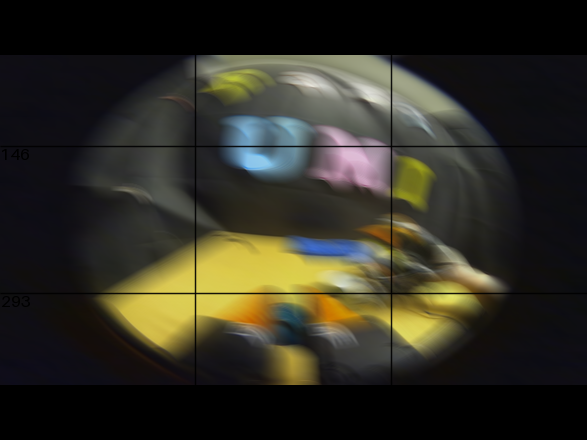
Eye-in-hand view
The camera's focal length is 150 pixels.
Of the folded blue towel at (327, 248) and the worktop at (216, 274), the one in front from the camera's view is the worktop.
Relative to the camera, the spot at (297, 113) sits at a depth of 21 inches.
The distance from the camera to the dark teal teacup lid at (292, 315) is 4 inches.
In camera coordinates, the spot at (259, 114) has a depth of 20 inches.
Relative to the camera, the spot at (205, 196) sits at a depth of 24 inches.
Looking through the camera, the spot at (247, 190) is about 25 inches away.
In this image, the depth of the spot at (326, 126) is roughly 22 inches.
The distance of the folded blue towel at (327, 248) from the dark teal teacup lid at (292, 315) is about 20 inches.
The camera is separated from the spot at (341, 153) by 23 inches.
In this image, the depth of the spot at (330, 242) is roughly 29 inches.
